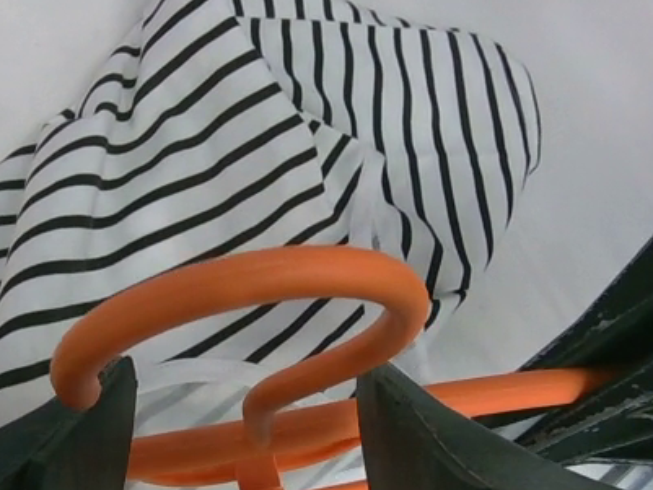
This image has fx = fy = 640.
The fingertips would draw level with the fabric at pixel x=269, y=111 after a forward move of 19 cm.
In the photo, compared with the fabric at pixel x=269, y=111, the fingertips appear lower.
